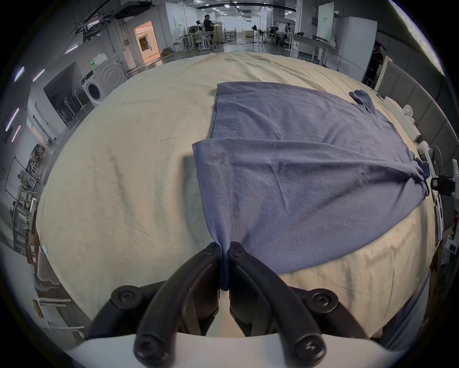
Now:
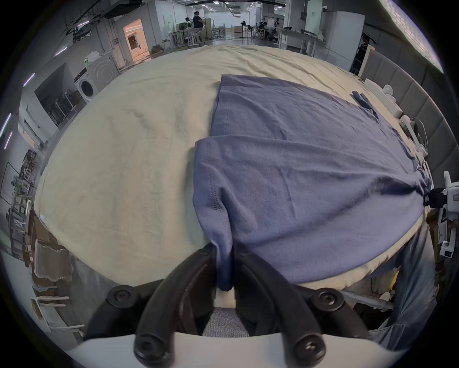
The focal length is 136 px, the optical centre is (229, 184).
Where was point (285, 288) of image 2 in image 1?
on the gripper
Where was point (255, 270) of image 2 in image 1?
on the gripper
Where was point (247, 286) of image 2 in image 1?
on the gripper
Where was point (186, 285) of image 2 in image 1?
on the gripper
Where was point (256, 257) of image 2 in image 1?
on the gripper
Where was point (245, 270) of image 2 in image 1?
on the gripper
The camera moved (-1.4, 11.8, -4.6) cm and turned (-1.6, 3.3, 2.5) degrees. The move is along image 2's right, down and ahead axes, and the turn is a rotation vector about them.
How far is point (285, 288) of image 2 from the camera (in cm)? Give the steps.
Match in image 1: it moves with the camera, so can't triangulate
Estimated depth ≈ 5.0 cm
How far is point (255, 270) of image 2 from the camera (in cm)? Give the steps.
Match in image 1: it moves with the camera, so can't triangulate
Estimated depth ≈ 6.5 cm
